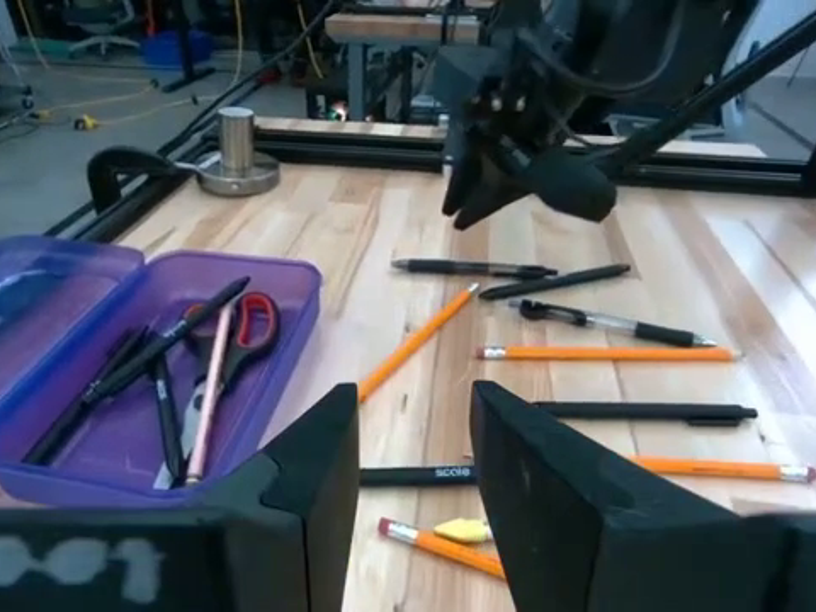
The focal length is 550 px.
If I wanted my jaws lined up with the orange pencil at <420, 337>, how far would I slide sideways?
=> Right by 2.6 cm.
If I wanted my jaws lined up with the black pen at <436, 266>, how far would I slide sideways?
=> Right by 4.7 cm.
If I wanted my jaws lined up with the scissors, how far would I slide sideways?
=> Left by 9.6 cm.
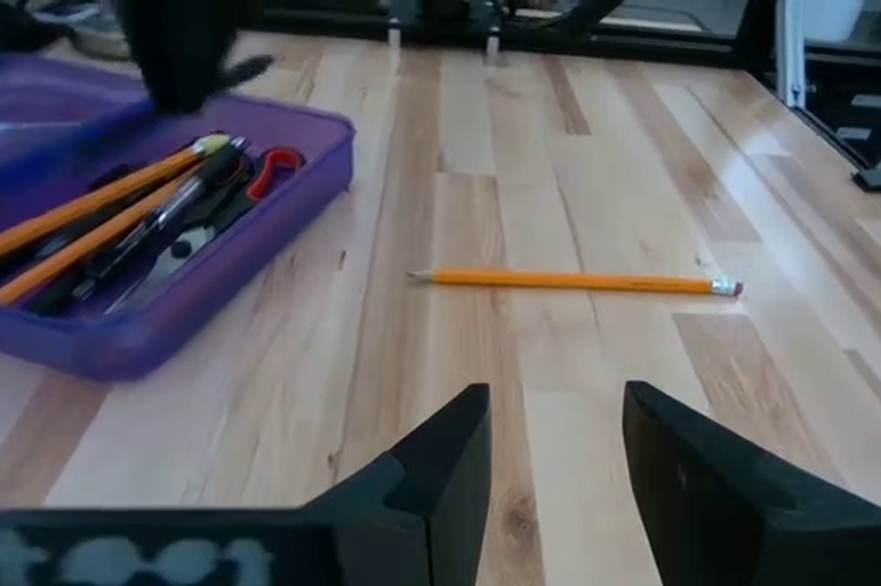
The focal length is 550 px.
If I wanted my jaws lined up with the orange pencil at <45, 271>, how far would I slide sideways?
=> Left by 22.4 cm.
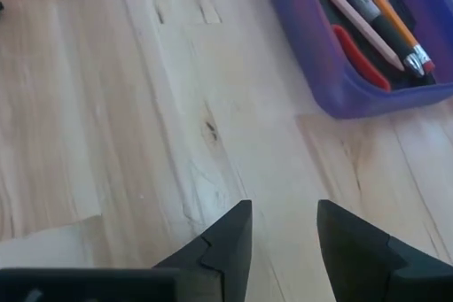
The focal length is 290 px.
If I wanted my jaws lined up with the long pencil at <360, 23>, how far would I slide sideways?
=> Right by 6.0 cm.
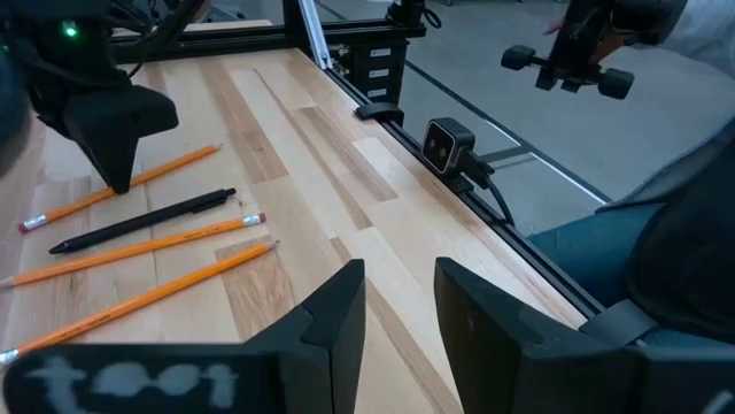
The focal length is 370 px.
If I wanted my jaws lined up with the pen at <210, 200>, how far would I slide sideways?
=> Left by 15.5 cm.
